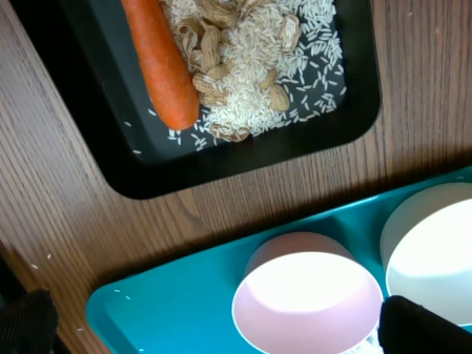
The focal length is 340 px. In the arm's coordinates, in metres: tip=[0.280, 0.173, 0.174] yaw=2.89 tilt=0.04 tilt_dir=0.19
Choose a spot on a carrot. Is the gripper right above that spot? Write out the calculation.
Carrot: pixel (167, 77)
Where the gripper would land: (225, 125)
Error right in the image ~ -0.037 m
Error up in the image ~ 0.038 m
Image right, in the arm's axes = (cos(yaw), sin(yaw)) = (cos(2.89), sin(2.89)) = (-0.969, 0.249)
Image up, in the arm's axes = (-sin(yaw), cos(yaw)) = (-0.249, -0.969)
Move = error right * image right + error up * image up = -0.037 * (-0.969, 0.249) + 0.038 * (-0.249, -0.969) = (0.026, -0.046) m
Target = tip + move = (0.280, 0.173) + (0.026, -0.046) = (0.306, 0.127) m
Length of the move = sqrt(0.026**2 + (-0.046)**2) = 0.053 m
Lined up (within 0.02 m)? 0.053 >= 0.02, so no
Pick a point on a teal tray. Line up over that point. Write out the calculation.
Teal tray: pixel (160, 312)
Where the gripper would land: (225, 125)
Error right in the image ~ -0.064 m
Error up in the image ~ -0.199 m
Image right, in the arm's axes = (cos(yaw), sin(yaw)) = (cos(2.89), sin(2.89)) = (-0.969, 0.249)
Image up, in the arm's axes = (-sin(yaw), cos(yaw)) = (-0.249, -0.969)
Move = error right * image right + error up * image up = -0.064 * (-0.969, 0.249) + (-0.199) * (-0.249, -0.969) = (0.112, 0.177) m
Target = tip + move = (0.280, 0.173) + (0.112, 0.177) = (0.392, 0.350) m
Length of the move = sqrt(0.112**2 + 0.177**2) = 0.209 m
Lined up before the move (within 0.02 m)? 0.209 >= 0.02, so no
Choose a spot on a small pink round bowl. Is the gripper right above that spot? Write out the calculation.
Small pink round bowl: pixel (307, 302)
Where the gripper would land: (225, 125)
Error right in the image ~ 0.081 m
Error up in the image ~ -0.169 m
Image right, in the arm's axes = (cos(yaw), sin(yaw)) = (cos(2.89), sin(2.89)) = (-0.969, 0.249)
Image up, in the arm's axes = (-sin(yaw), cos(yaw)) = (-0.249, -0.969)
Move = error right * image right + error up * image up = 0.081 * (-0.969, 0.249) + (-0.169) * (-0.249, -0.969) = (-0.036, 0.184) m
Target = tip + move = (0.280, 0.173) + (-0.036, 0.184) = (0.244, 0.357) m
Length of the move = sqrt((-0.036)**2 + 0.184**2) = 0.187 m
Lined up (within 0.02 m)? 0.187 >= 0.02, so no
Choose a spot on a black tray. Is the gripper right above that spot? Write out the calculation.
Black tray: pixel (76, 25)
Where the gripper would land: (225, 125)
Error right in the image ~ -0.101 m
Error up in the image ~ 0.067 m
Image right, in the arm's axes = (cos(yaw), sin(yaw)) = (cos(2.89), sin(2.89)) = (-0.969, 0.249)
Image up, in the arm's axes = (-sin(yaw), cos(yaw)) = (-0.249, -0.969)
Move = error right * image right + error up * image up = -0.101 * (-0.969, 0.249) + 0.067 * (-0.249, -0.969) = (0.081, -0.090) m
Target = tip + move = (0.280, 0.173) + (0.081, -0.090) = (0.361, 0.083) m
Length of the move = sqrt(0.081**2 + (-0.090)**2) = 0.121 m
Lined up (within 0.02 m)? 0.121 >= 0.02, so no
